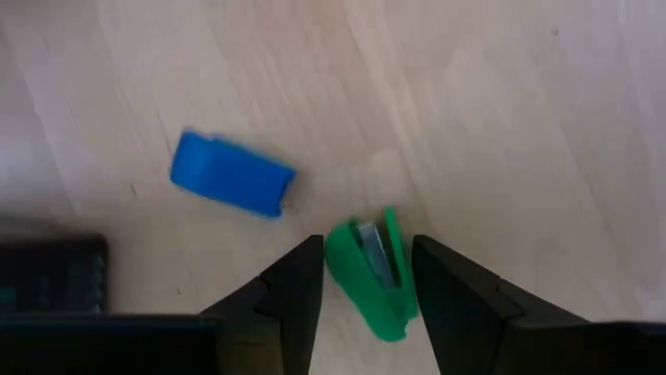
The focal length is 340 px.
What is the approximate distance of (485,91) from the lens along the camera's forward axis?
10.6 cm

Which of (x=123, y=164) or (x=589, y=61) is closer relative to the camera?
(x=589, y=61)

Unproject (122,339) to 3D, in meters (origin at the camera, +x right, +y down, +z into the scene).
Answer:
(-0.023, 0.016, 0.035)

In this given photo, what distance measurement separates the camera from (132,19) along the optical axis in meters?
0.136

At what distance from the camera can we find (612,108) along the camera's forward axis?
0.098 meters

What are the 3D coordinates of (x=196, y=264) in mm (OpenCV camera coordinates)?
(-57, 29, 136)

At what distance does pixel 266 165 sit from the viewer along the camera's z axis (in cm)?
11.2

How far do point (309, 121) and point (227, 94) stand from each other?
0.114ft

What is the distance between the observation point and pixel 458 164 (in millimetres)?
109

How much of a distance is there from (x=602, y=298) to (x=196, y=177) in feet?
0.435

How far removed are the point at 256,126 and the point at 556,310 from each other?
10.6cm

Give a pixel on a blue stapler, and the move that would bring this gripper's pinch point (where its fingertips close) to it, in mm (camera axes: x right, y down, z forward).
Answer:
(231, 174), offset (-44, -25, 1)

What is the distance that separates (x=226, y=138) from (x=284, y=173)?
0.109 feet

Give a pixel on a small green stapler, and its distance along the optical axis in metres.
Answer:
(370, 281), 0.110 metres

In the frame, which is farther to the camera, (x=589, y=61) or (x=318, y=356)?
(x=318, y=356)

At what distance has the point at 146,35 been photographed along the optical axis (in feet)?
0.442

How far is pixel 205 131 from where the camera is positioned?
13.1 cm

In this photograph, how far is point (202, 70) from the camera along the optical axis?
0.130 m

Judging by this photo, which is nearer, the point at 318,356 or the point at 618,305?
the point at 618,305
